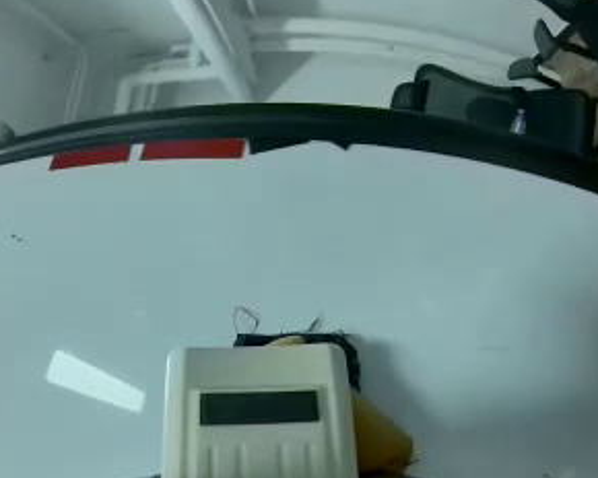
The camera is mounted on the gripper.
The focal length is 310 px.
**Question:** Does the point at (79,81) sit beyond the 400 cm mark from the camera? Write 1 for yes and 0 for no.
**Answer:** 0

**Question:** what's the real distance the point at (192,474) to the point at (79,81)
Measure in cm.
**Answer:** I get 266.0 cm.

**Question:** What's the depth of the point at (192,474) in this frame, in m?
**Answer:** I'd say 0.059 m.

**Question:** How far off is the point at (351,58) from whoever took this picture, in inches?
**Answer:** Close to 85.2 in.

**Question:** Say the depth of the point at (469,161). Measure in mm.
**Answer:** Estimated at 133 mm.

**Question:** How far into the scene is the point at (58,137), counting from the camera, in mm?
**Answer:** Around 149 mm.

